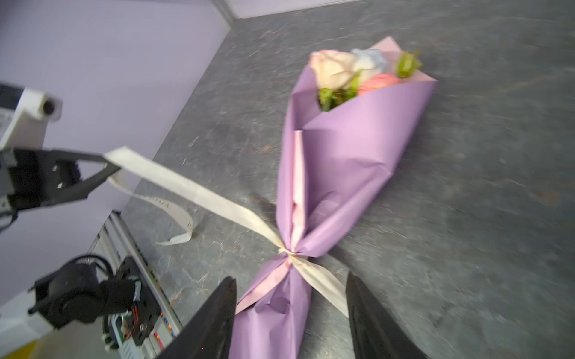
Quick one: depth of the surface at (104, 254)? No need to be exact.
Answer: The depth is 57 cm.
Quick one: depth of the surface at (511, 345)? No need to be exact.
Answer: The depth is 18 cm.
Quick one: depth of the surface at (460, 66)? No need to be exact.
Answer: The depth is 29 cm.
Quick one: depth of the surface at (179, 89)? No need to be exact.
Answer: The depth is 66 cm.
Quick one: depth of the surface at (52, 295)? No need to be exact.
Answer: The depth is 32 cm.
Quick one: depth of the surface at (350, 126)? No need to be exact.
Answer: The depth is 23 cm.
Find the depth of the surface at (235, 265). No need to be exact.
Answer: It's roughly 35 cm from the lens.
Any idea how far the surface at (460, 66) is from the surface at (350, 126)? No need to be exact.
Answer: 21 cm
